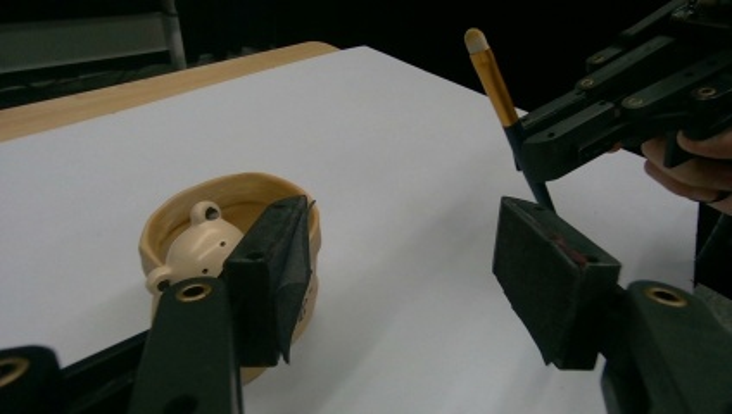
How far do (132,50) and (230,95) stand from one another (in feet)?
4.533

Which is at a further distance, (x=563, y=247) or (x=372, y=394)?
(x=372, y=394)

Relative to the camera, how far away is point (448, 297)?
9.97 inches

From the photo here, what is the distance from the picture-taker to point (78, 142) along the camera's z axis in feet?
1.041

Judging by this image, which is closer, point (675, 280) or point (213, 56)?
point (675, 280)

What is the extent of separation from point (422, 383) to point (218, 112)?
0.323m

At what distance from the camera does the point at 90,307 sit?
20.9 cm

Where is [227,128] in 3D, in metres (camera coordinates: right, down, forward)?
(-0.137, -0.078, 0.368)

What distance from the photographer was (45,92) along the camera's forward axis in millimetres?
1566

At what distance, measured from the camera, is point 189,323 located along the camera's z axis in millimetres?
62

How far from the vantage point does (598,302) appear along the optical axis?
0.221 feet

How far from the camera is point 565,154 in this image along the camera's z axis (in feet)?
0.534

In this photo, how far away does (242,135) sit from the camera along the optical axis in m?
0.362

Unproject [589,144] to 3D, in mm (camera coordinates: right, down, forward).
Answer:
(97, -27, 161)

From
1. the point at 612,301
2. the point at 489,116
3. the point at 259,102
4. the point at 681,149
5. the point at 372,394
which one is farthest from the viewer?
the point at 489,116

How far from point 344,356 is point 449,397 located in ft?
0.201
